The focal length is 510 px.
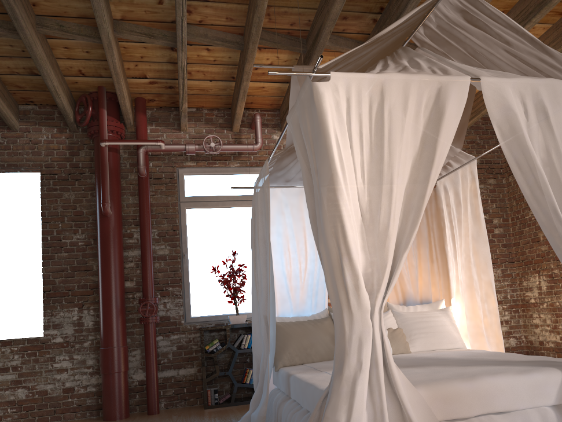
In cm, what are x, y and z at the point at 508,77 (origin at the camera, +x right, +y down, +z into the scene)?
(124, -73, 280)

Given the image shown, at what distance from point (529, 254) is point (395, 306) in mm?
2550

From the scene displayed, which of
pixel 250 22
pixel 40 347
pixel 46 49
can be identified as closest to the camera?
pixel 250 22

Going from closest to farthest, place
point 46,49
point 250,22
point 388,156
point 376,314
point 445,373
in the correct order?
point 376,314 → point 388,156 → point 445,373 → point 250,22 → point 46,49

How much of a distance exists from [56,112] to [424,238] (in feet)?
13.7

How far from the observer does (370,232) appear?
8.33 ft

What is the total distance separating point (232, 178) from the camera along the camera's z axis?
6146 millimetres

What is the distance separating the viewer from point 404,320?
14.8ft

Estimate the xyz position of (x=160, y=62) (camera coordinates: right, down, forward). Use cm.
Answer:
(-116, -142, 516)

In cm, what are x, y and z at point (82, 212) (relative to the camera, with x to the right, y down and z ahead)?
(-214, 2, 567)

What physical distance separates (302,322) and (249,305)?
160cm

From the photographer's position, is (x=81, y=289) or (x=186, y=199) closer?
(x=81, y=289)

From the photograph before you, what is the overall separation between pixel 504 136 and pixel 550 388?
139 cm

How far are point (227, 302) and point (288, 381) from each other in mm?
2288

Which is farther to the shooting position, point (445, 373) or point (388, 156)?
point (445, 373)

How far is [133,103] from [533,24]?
4.11 meters

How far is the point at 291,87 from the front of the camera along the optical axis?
3.79 m

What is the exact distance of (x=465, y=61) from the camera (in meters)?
3.38

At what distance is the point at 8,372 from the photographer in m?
5.21

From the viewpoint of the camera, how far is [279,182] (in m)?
4.73

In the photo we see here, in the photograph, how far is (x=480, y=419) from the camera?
8.24 ft

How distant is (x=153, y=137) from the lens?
5.98 metres

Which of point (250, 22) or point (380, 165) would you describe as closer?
point (380, 165)
